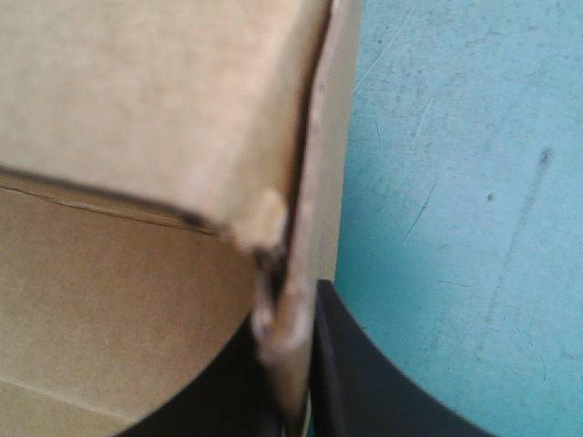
How far away from the viewer does the point at (277,379) sit? No need to be exact. -> 77 mm
How far off is the point at (530,65) from whoever took this picture? No need to be exact. -> 263 mm
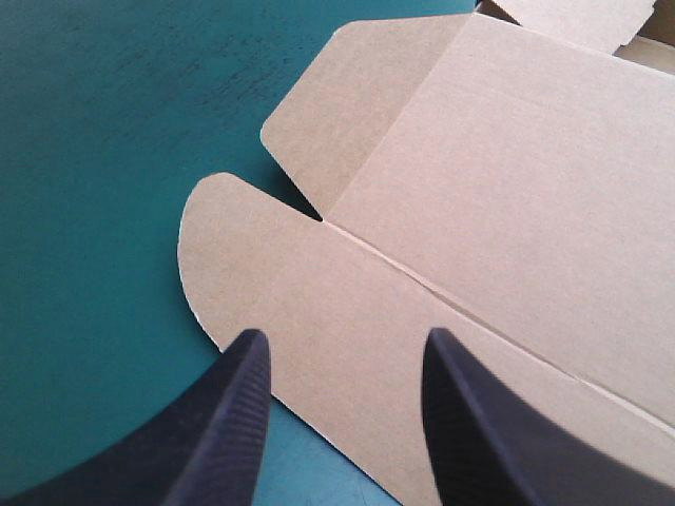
How far away from the viewer does the point at (673,306) sit? No need to be exact. -> 321 mm
How far off is the point at (353,158) from whoever took this picture? No need to be exact. -> 409 mm
